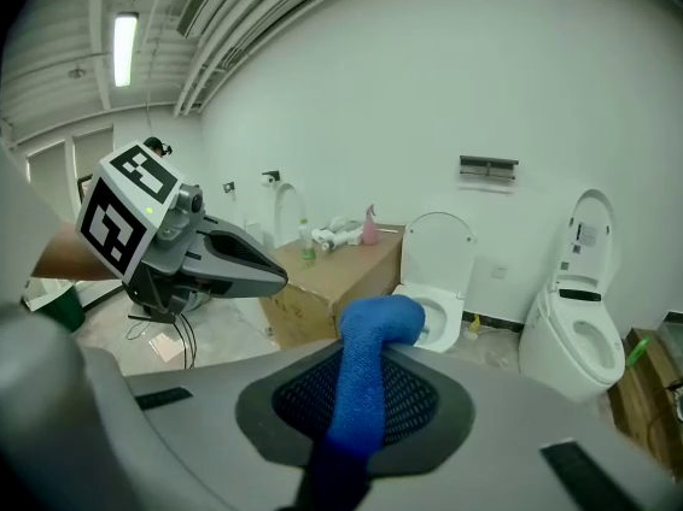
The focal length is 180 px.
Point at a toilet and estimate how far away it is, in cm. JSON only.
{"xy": [439, 244], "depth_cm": 87.0}
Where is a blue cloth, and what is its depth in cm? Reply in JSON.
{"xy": [372, 322], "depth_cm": 9.9}
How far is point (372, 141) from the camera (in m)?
1.114
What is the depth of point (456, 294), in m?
0.876
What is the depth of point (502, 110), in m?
0.671
